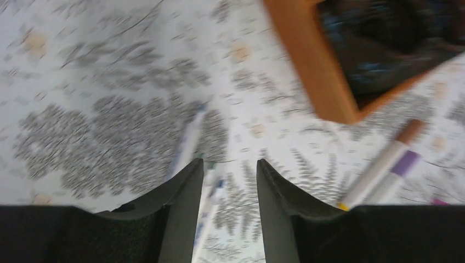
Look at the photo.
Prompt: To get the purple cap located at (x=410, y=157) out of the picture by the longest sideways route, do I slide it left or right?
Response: Left.

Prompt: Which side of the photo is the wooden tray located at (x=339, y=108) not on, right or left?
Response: Left.

